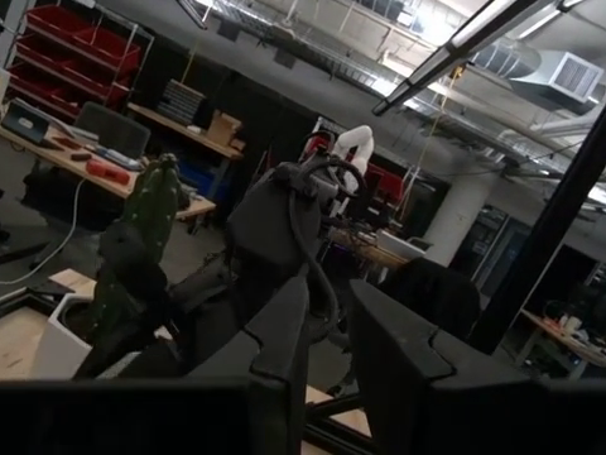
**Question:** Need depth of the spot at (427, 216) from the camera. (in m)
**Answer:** I'd estimate 5.35 m.

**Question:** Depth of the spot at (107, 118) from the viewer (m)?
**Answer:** I'd say 2.93 m.

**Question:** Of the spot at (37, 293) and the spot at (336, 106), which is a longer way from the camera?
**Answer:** The spot at (336, 106) is more distant.

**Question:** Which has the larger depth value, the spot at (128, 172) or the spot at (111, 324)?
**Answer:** The spot at (128, 172) is the farther one.

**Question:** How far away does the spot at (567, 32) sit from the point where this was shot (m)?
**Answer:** It's roughly 3.64 m from the lens.

